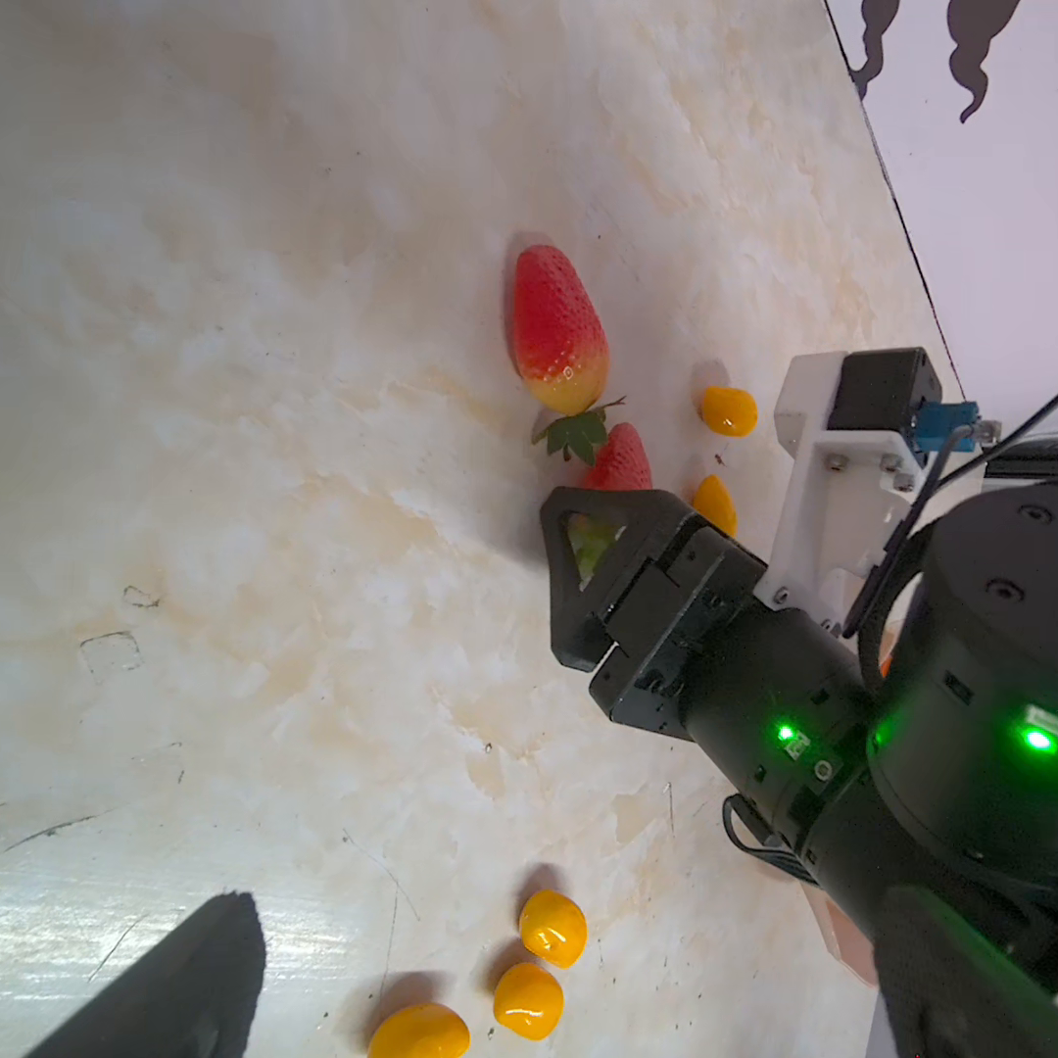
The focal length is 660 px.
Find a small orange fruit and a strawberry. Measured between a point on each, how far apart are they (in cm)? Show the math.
Small orange fruit: pixel (419, 1042), depth ≈ 23.6 cm
Strawberry: pixel (563, 357), depth ≈ 24.4 cm
Difference across the image ≈ 23.9 cm
Depth difference = 24.4 - 23.6 = 0.8 cm
Distance = √(difference across the image² + depth difference²) = √(23.9² + 0.8²) = 23.9 cm
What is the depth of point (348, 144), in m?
0.206
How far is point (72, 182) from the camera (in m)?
0.159
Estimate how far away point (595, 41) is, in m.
0.277
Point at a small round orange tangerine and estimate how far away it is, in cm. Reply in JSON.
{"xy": [530, 1001], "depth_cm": 28.0}
